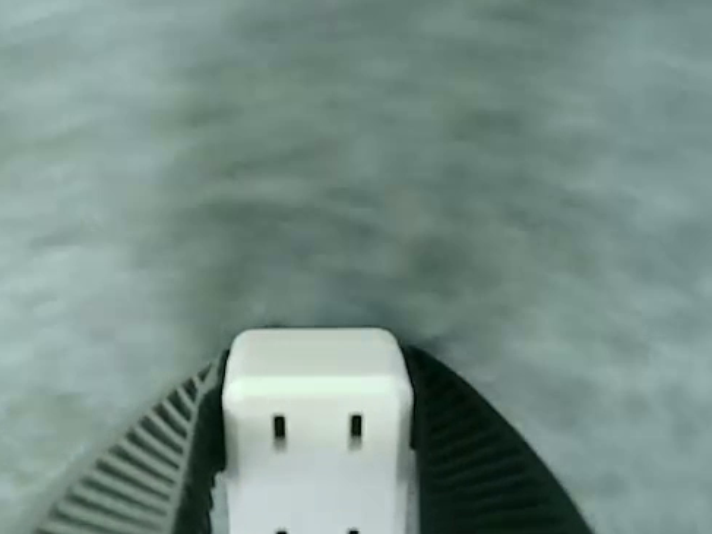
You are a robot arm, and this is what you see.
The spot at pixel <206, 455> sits 0.099 m from the camera.
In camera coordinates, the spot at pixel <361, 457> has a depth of 0.106 m.
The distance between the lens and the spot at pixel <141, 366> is 0.120 m.
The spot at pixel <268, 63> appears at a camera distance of 0.100 m.
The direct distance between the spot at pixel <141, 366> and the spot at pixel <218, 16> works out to 0.063 m.
